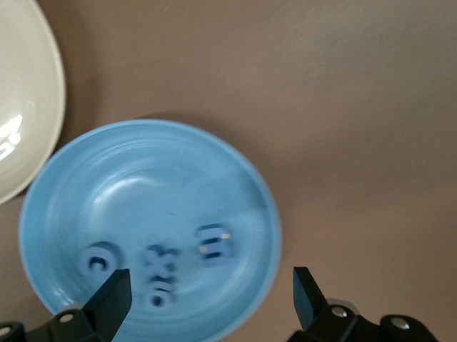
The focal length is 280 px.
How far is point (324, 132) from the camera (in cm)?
23.1
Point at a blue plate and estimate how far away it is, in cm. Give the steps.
Position in the image: (151, 197)
Opposite edges: (20, 230), (280, 230)
Span in pixels = 280 - 20 = 260 px
Actual span ~ 19.5 cm
Distance = focal length * actual span / span in pixels = 280 * 19.5 / 260 = 21.0 cm
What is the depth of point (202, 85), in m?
0.22
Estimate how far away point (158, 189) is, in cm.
22.8
